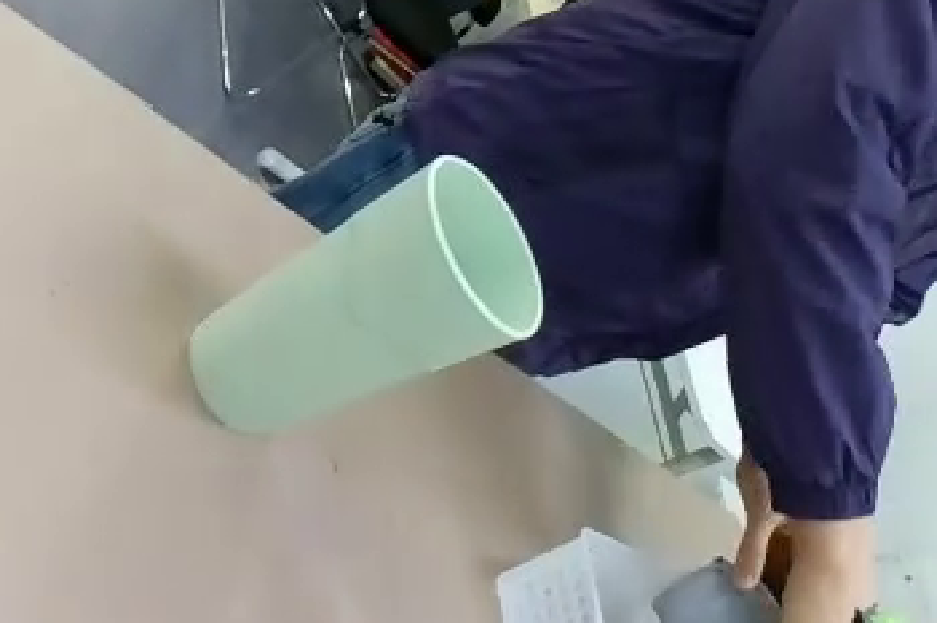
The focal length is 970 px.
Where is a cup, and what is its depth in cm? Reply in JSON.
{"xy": [362, 338], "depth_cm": 41.6}
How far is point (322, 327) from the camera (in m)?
0.420
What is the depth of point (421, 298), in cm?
39.6
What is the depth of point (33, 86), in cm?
43.0
